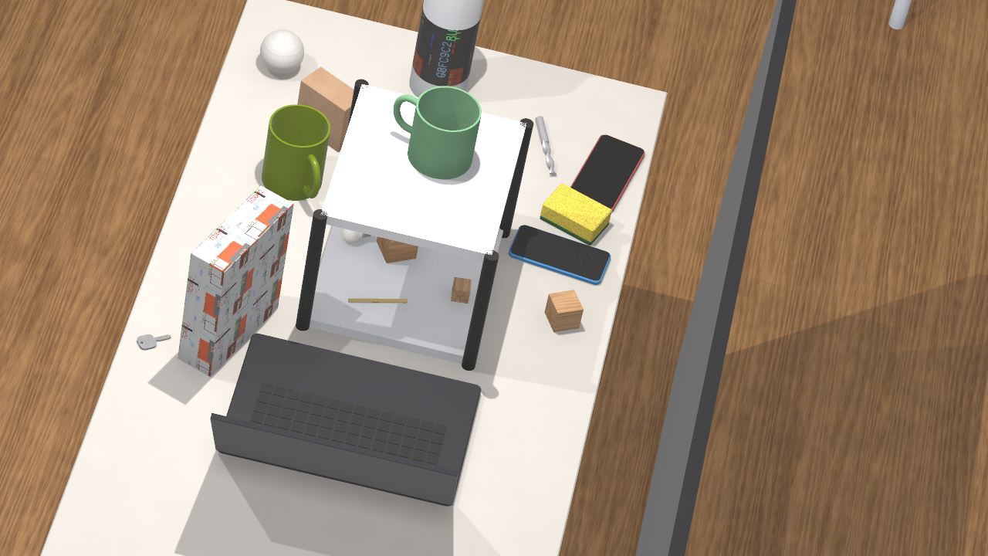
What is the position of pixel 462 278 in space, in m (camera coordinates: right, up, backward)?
(-0.045, -0.001, -5.096)

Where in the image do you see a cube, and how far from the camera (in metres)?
(461, 290), 5.080 metres

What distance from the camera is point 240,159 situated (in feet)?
17.240

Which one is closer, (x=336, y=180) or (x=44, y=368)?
(x=336, y=180)

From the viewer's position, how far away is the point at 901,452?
5.881 meters

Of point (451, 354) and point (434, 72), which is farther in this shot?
point (434, 72)

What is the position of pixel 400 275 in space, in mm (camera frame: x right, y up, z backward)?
(-135, 4, -5117)

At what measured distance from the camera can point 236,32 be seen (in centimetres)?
544.3

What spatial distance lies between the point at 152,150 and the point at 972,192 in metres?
1.456

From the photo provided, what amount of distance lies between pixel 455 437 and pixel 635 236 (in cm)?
128.5

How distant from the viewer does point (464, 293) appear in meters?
5.083

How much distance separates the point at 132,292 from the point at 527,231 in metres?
0.917

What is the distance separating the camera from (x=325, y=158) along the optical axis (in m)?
5.196

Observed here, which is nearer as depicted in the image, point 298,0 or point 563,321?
point 563,321

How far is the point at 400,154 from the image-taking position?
498.7cm

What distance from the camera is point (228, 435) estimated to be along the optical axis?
15.539 ft

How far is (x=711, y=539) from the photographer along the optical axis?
569.0cm

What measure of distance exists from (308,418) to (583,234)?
565 millimetres
